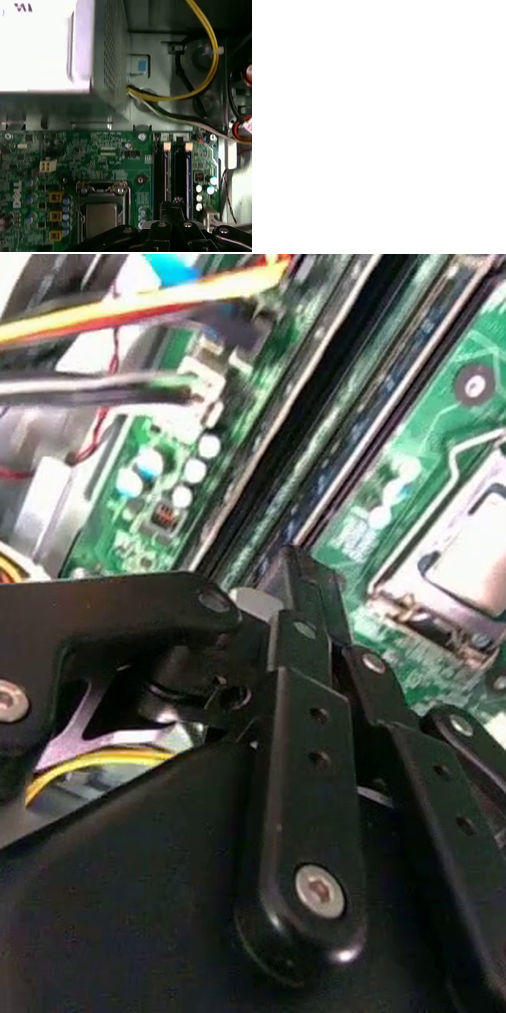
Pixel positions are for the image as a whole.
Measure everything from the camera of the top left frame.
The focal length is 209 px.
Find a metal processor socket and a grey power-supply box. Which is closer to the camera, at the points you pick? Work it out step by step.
Metal processor socket: pixel (102, 207), depth ≈ 20.2 cm
Grey power-supply box: pixel (53, 47), depth ≈ 7.1 cm
Comparison: 7.1 < 20.2
Closer: grey power-supply box
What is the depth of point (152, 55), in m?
0.23
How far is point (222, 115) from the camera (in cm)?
22.7
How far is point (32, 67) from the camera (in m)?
0.07
